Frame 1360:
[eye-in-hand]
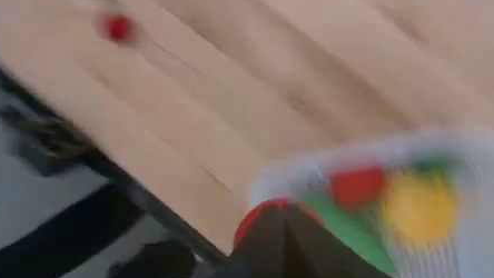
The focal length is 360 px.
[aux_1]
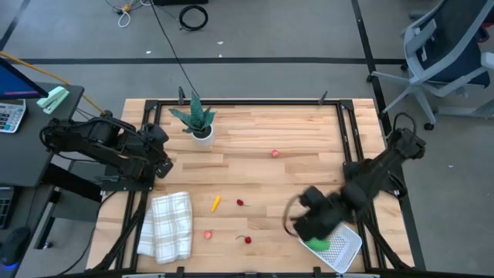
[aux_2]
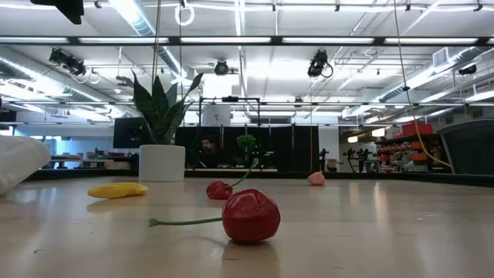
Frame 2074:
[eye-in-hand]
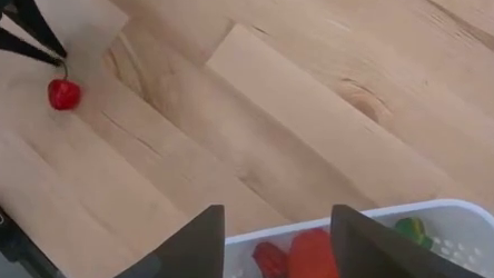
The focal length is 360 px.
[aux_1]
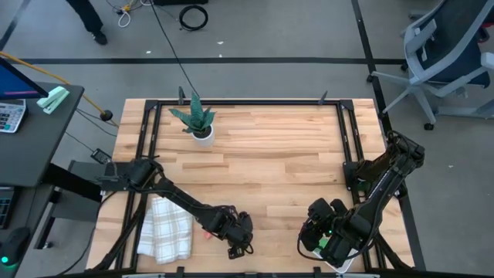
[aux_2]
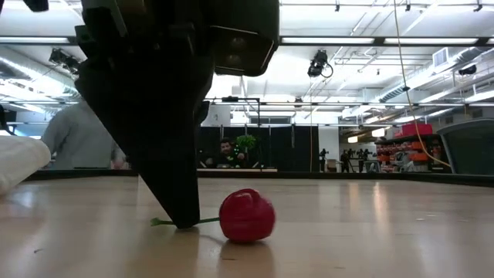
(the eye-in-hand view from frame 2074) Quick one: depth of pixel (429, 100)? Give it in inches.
~9.8 inches.

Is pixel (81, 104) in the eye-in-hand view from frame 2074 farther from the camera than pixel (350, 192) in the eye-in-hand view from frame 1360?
Yes.

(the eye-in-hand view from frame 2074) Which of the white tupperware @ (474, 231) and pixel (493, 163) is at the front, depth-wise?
The white tupperware @ (474, 231).

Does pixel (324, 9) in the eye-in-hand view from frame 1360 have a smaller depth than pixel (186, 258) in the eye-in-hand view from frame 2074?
No.

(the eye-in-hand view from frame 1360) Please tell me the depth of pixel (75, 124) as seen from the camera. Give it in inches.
~14.1 inches.

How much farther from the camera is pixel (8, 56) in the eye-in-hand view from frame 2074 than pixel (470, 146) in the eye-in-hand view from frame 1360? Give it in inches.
2.5 inches.

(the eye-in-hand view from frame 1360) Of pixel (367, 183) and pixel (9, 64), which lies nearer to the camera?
Pixel (367, 183).

